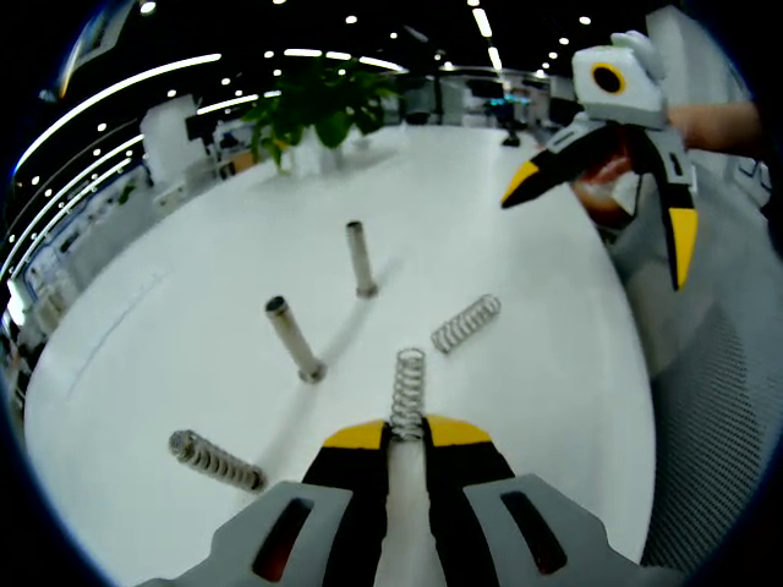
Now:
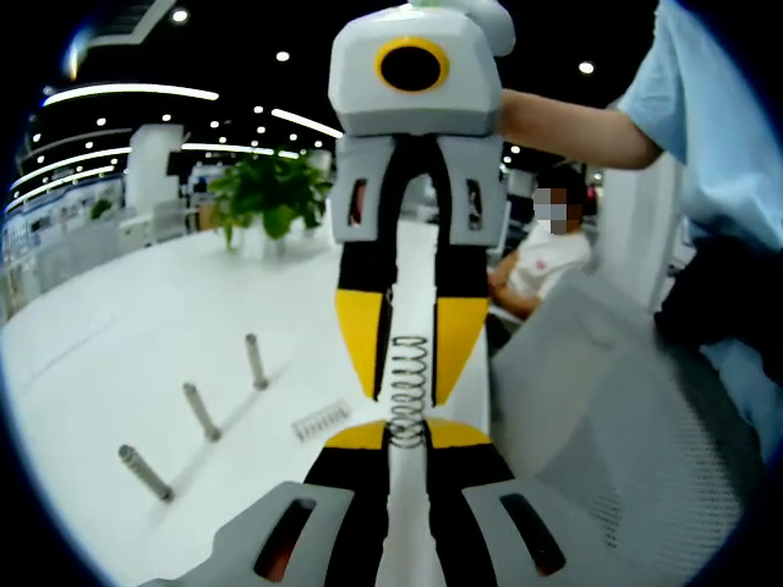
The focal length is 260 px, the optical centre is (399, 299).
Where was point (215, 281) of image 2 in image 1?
[273, 203]
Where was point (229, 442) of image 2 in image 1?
[338, 377]
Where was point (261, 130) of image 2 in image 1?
[277, 72]
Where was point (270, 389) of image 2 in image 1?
[382, 296]
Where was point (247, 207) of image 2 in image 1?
[295, 121]
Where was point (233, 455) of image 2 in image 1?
[350, 397]
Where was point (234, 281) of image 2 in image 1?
[296, 198]
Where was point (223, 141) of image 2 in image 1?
[239, 94]
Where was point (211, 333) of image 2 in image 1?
[282, 250]
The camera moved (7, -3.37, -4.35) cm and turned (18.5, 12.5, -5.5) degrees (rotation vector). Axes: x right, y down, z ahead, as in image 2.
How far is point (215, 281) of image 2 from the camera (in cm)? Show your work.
Match in image 1: (273, 203)
Lens distortion: too large to triangulate
Estimated depth ≈ 44.1 cm
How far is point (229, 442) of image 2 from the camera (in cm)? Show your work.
Match in image 1: (338, 377)
Lens distortion: too large to triangulate
Estimated depth ≈ 15.6 cm
